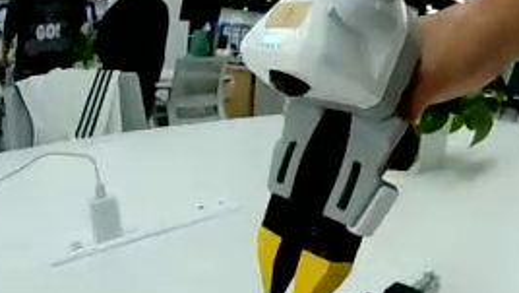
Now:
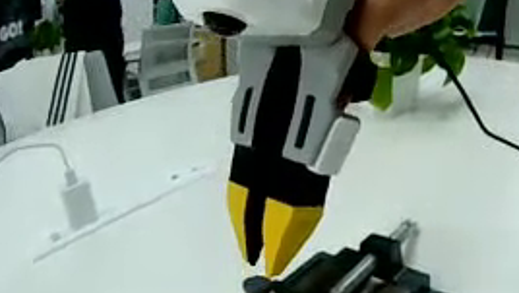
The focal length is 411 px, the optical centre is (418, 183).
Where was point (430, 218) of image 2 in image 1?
[452, 273]
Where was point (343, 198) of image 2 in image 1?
[371, 252]
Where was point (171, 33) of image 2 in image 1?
[202, 66]
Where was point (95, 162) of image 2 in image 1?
[124, 180]
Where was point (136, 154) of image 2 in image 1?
[164, 179]
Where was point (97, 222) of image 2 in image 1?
[122, 238]
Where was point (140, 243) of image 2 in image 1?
[163, 265]
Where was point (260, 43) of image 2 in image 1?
moved
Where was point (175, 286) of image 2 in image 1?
out of view
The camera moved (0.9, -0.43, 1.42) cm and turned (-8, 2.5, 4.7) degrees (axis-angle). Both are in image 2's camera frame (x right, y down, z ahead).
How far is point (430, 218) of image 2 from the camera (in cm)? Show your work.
Same point in image 1: (452, 273)
Lens distortion: small
With the camera's turn undone = (452, 273) rotated by (8, -2.5, -4.7) degrees = (438, 212)
Disparity in x = 438 − 430 = 8 px, too small to triangulate
Estimated depth ≈ 45.1 cm
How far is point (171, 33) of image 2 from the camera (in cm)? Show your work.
Same point in image 1: (202, 66)
Lens distortion: too large to triangulate
Estimated depth ≈ 259.6 cm
